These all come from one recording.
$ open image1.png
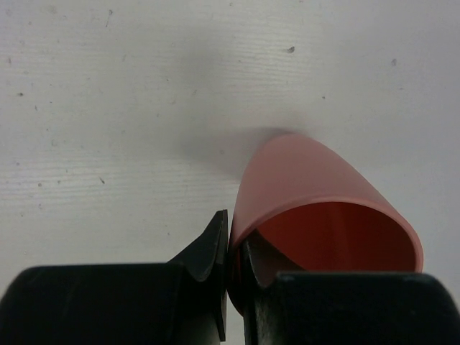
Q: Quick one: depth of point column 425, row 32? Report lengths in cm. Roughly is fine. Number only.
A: 20
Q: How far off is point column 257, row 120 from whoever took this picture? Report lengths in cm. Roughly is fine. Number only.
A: 20
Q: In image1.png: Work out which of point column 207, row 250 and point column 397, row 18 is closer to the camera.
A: point column 207, row 250
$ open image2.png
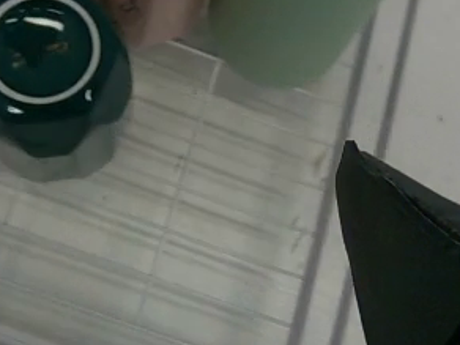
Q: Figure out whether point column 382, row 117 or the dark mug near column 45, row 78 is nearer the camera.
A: dark mug near column 45, row 78
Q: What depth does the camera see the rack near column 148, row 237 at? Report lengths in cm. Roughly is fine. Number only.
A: 39
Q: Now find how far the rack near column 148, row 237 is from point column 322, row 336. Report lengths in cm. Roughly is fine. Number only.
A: 12
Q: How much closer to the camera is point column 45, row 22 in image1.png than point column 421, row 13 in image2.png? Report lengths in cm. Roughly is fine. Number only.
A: 28
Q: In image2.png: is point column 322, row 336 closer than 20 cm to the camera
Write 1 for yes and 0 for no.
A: 0
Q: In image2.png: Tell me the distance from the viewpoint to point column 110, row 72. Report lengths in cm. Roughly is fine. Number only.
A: 24
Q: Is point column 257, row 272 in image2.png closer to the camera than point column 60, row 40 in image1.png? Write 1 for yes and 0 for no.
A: 0
